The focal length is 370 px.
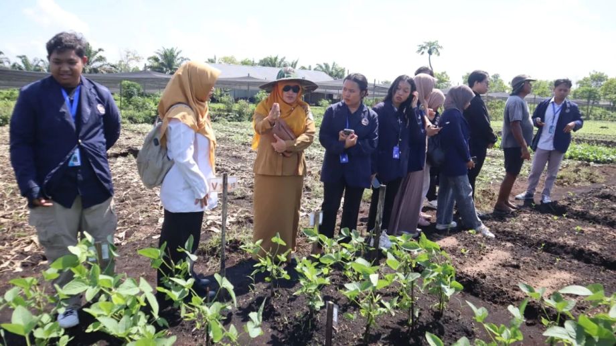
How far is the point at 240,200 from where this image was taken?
5.24 m

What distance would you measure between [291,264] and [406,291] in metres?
1.20

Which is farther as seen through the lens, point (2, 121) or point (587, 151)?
point (2, 121)

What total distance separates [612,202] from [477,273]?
161 inches

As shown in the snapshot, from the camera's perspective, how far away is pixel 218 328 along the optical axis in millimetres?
1493

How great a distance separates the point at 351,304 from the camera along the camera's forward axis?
267 centimetres

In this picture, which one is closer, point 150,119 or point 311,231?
point 311,231

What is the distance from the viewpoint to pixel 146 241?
3.68 metres

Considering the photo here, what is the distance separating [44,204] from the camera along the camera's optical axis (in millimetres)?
2084

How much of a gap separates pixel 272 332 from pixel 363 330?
0.59 m

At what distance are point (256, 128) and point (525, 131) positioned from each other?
3.80m

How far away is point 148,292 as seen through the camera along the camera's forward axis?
1516mm

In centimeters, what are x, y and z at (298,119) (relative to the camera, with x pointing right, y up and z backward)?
(-8, 44, -304)

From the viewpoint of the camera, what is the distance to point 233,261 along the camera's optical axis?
335 centimetres

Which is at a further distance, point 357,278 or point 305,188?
point 305,188

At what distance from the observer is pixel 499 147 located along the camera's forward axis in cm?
1163

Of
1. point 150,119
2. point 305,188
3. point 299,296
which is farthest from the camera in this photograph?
point 150,119

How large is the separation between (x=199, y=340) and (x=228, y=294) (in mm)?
501

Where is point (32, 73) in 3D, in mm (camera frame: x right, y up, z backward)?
(-11828, 4269, -15867)

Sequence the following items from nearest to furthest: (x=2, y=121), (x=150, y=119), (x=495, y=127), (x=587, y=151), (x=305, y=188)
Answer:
1. (x=305, y=188)
2. (x=587, y=151)
3. (x=2, y=121)
4. (x=150, y=119)
5. (x=495, y=127)

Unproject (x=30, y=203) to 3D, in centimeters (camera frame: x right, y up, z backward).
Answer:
(-155, -17, -206)

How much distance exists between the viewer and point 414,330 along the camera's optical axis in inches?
94.4

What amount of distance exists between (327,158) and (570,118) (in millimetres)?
4156
